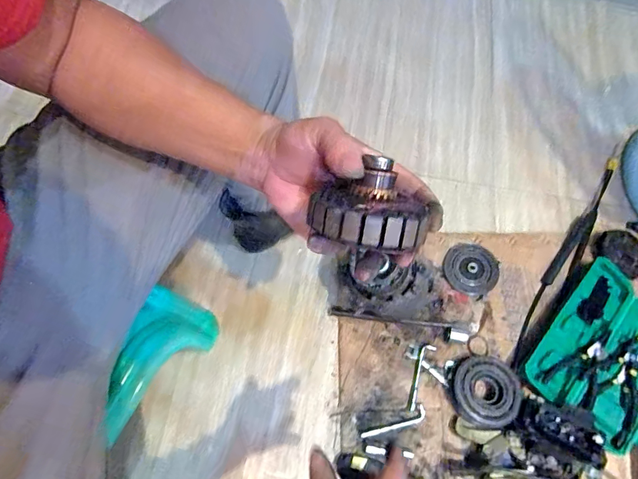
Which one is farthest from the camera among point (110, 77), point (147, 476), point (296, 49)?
point (296, 49)

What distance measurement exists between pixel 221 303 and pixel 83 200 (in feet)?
1.393

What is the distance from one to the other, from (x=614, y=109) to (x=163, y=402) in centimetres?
120.2

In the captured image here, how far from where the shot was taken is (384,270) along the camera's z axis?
0.650 meters

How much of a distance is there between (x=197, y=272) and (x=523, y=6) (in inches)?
41.32

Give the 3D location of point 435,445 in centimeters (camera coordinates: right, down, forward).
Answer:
(19.4, 34.3, 70.6)

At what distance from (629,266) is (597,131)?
1.215ft

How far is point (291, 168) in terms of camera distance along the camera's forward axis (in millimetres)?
304

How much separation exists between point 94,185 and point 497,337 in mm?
696

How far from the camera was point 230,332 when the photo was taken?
786 mm

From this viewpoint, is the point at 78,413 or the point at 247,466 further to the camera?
the point at 247,466

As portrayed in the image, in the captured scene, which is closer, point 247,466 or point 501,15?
point 247,466

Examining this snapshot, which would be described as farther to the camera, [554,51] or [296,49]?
[296,49]

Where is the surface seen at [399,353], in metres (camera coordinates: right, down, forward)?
(0.145, 0.205, 0.763)

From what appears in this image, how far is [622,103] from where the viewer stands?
1043mm

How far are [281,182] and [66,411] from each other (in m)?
0.265

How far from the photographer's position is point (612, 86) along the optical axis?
1.054m

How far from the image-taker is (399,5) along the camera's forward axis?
1.189 m

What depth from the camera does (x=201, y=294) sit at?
2.639 feet

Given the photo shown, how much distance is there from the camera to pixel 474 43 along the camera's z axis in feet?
3.684

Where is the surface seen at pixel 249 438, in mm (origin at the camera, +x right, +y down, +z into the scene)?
(-118, 335, 714)

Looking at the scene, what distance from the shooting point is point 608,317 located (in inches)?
31.16

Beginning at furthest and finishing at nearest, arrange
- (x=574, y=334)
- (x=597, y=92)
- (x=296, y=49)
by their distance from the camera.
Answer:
1. (x=296, y=49)
2. (x=597, y=92)
3. (x=574, y=334)
